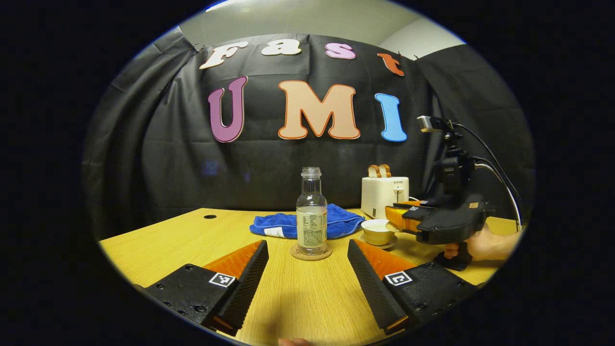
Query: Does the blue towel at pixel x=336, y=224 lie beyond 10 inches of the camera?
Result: yes
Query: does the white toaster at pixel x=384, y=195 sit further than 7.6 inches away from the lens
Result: yes
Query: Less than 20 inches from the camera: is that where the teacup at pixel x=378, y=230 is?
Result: yes
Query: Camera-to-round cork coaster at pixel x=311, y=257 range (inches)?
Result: 10.8 inches
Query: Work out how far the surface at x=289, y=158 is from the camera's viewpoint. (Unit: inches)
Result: 23.9 inches
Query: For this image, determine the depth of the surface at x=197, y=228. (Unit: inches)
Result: 15.1 inches
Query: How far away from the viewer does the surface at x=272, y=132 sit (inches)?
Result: 22.9 inches
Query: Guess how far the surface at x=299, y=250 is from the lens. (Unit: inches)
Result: 11.7 inches
